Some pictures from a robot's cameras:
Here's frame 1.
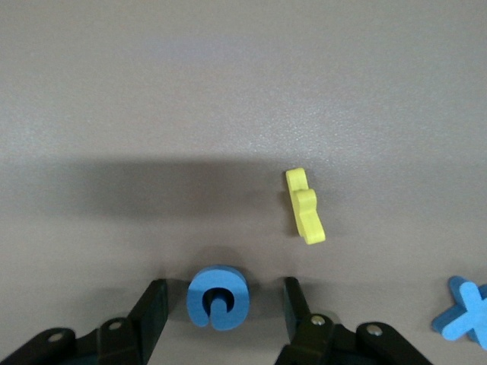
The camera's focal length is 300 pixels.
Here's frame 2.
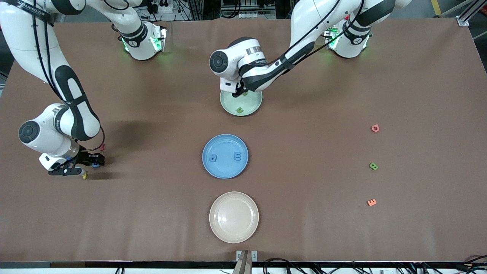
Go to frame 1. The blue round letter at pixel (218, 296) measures 31 mm across.
